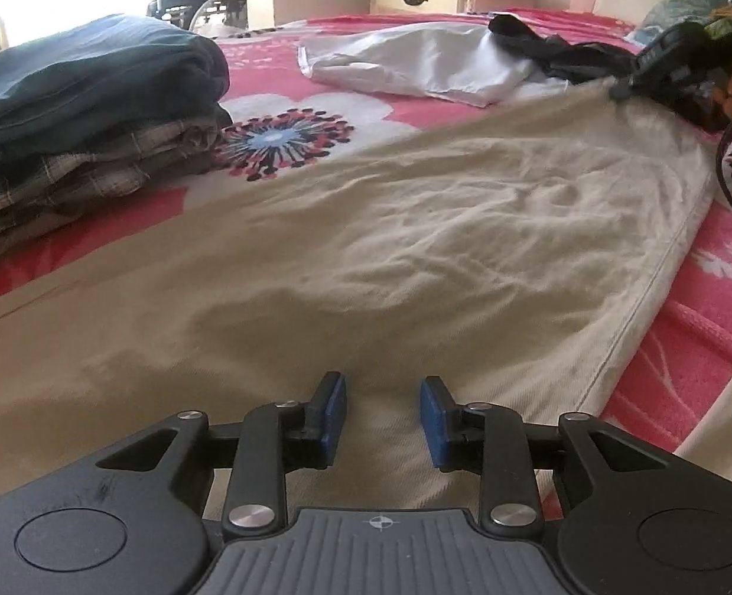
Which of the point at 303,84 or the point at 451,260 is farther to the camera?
the point at 303,84

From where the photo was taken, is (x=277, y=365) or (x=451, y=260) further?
(x=451, y=260)

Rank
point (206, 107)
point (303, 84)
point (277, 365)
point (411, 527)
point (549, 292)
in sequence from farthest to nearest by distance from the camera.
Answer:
point (303, 84) → point (206, 107) → point (549, 292) → point (277, 365) → point (411, 527)

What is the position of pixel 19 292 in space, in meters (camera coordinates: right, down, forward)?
(-0.185, -0.001, 0.180)

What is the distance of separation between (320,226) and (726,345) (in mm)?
216

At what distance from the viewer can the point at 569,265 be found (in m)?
0.202

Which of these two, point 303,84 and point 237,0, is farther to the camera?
point 237,0

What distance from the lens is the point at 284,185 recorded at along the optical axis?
248 mm

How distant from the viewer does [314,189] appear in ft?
0.809

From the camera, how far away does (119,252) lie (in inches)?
8.02

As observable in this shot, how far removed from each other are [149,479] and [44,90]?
262 mm

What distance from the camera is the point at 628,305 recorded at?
0.180 meters

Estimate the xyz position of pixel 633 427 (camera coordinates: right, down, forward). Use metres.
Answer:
(0.103, 0.052, 0.143)

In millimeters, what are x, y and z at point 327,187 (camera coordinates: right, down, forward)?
(-22, -64, 248)

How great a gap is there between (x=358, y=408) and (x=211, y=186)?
0.198m

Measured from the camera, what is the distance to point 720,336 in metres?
0.164

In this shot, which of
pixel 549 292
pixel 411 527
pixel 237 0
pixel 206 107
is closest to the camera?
pixel 411 527

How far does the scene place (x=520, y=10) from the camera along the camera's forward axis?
3.249ft

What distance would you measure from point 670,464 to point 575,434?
24 mm

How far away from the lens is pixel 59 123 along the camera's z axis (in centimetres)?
21.1

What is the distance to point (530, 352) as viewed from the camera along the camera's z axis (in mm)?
166

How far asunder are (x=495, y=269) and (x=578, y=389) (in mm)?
70

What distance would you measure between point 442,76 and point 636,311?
1.175ft
